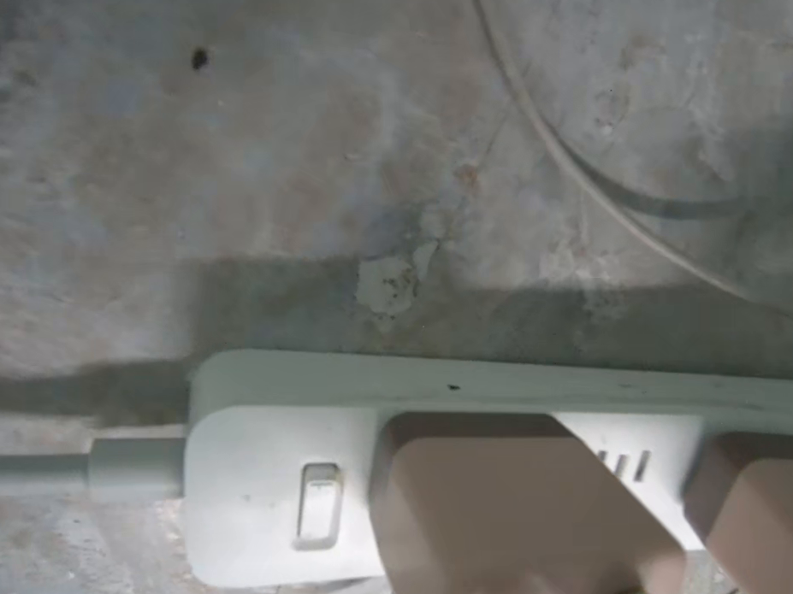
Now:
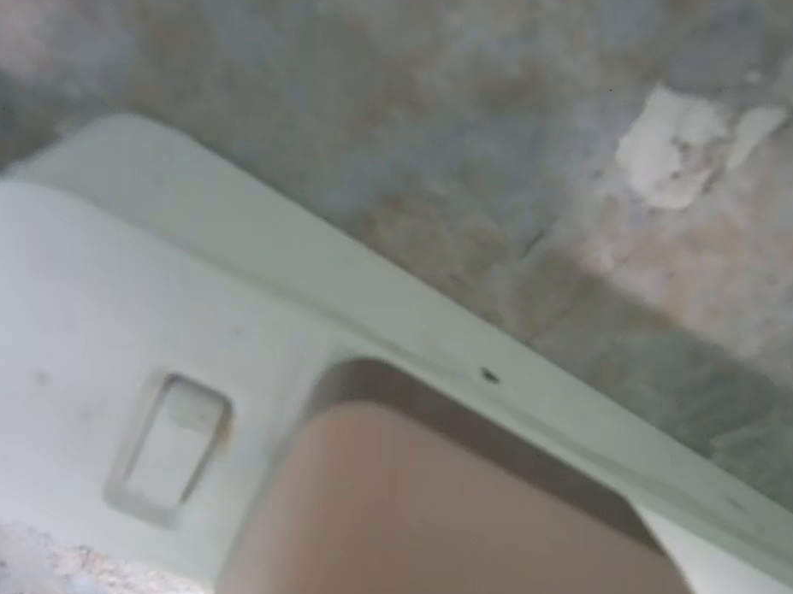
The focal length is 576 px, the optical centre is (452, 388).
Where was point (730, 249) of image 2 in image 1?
[447, 314]
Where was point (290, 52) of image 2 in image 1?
[159, 336]
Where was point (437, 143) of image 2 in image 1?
[258, 340]
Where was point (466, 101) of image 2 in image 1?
[263, 314]
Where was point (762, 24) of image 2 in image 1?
[398, 212]
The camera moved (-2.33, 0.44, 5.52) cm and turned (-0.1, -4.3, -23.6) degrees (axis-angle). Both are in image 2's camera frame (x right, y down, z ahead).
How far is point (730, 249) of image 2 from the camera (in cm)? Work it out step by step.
Match in image 1: (447, 314)
Lens distortion: small
Without the rotation = (447, 314) rotated by (0.1, 4.3, 23.6) degrees = (519, 326)
Shift in x = 519 - 730 = -211 px
Pixels from centre = 519 - 452 = 67 px
Depth = (focal length * move right - pixels from centre * move ahead) / shift = (576 * (-2.33) - 67 * 5.52) / (-211) = (-1342.08 - 369.84) / (-211) = -1711.92 / (-211) = 8.1 cm
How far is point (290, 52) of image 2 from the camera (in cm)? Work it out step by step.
Match in image 1: (159, 336)
Lens distortion: small, but non-square pixels can throw off triangulation
Depth ≈ 6.5 cm
